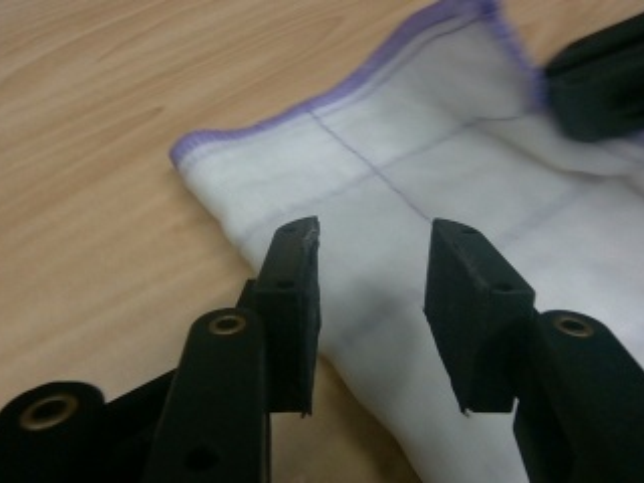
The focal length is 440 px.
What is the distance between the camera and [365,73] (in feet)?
0.621

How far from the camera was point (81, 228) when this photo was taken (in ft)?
0.506

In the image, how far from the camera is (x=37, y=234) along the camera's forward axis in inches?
6.05

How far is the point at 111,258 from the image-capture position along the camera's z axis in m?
0.148

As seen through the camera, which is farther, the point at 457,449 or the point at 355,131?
the point at 355,131

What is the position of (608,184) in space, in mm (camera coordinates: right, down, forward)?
(102, -20, 152)

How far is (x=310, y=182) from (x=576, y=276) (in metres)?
0.087

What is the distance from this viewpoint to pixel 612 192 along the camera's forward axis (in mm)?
150

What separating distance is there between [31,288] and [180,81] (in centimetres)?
10.5

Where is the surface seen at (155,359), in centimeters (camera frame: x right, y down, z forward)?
(-4.9, 3.5, 12.9)

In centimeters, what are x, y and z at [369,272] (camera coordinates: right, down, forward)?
(1.2, 0.8, 11.2)

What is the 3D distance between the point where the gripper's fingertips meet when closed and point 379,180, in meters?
0.035

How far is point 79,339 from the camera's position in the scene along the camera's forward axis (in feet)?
0.438

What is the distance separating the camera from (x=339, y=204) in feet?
0.441

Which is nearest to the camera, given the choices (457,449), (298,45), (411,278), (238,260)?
(457,449)

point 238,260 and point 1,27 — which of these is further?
point 1,27

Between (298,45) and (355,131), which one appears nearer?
(355,131)

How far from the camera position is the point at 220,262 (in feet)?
0.477

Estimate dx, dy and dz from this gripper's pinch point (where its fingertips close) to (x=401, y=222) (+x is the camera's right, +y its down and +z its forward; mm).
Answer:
(10, -13, 10)

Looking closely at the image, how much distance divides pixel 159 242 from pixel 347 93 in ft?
0.319

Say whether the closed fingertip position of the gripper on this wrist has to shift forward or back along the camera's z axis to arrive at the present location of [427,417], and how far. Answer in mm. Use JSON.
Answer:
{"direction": "back", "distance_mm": 22}

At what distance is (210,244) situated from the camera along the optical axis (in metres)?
0.149

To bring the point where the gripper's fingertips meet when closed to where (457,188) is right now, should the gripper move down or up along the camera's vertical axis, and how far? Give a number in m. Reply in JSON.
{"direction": "up", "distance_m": 0.024}

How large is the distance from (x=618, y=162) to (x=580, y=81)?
0.153ft

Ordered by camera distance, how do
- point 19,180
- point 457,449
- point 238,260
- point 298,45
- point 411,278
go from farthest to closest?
point 298,45
point 19,180
point 238,260
point 411,278
point 457,449

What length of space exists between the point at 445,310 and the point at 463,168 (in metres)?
0.069

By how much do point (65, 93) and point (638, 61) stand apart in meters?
0.212
